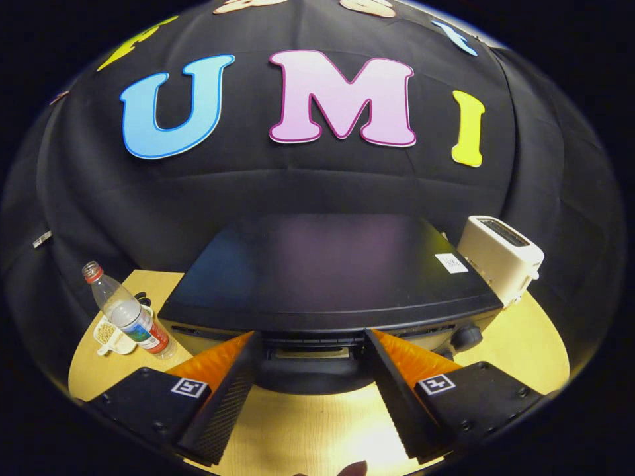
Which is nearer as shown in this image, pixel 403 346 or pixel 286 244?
pixel 403 346

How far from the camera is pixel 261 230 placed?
0.274m

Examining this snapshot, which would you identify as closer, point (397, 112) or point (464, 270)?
point (464, 270)

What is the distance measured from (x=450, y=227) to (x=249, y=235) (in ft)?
2.143

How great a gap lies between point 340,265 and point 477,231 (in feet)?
1.314

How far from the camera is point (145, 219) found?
0.464 metres

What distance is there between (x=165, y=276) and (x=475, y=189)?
3.252 feet

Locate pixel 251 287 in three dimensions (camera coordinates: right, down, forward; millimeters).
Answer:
(-57, 49, 176)

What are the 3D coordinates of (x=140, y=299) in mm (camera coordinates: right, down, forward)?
(-440, 168, 383)

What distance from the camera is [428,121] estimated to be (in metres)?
0.434

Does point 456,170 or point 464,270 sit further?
point 456,170

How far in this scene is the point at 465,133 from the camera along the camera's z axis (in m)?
0.456

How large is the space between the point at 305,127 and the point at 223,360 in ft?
1.594

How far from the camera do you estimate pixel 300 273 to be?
0.195 m

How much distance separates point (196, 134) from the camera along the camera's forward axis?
381 millimetres

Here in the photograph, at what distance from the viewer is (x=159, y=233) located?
0.497m

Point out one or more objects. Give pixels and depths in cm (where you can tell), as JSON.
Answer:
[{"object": "white pop-up toaster", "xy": [501, 254], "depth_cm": 32.4}, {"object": "wooden table", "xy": [309, 430]}, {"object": "clear plastic water bottle", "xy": [127, 311]}, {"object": "black toaster oven", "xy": [323, 270], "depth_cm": 19.9}, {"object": "control knob", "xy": [467, 336], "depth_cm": 15.4}, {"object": "dark handle", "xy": [313, 380]}]

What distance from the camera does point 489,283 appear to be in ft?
1.178
